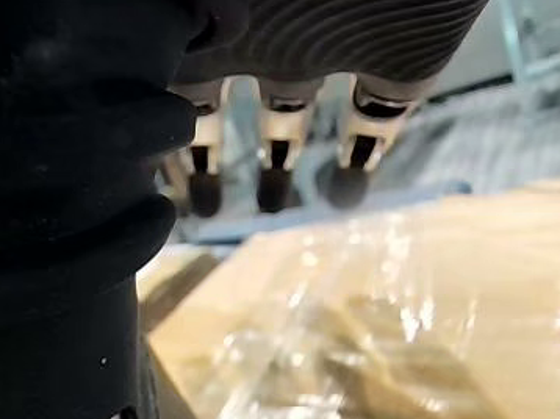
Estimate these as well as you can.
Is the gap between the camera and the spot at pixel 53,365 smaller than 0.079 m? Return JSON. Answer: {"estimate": true}
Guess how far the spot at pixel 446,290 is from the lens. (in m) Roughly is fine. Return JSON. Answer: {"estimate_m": 0.15}
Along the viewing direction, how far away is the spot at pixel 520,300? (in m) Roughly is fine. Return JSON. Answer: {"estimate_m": 0.14}
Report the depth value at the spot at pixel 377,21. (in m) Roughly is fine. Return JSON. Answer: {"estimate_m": 0.08}
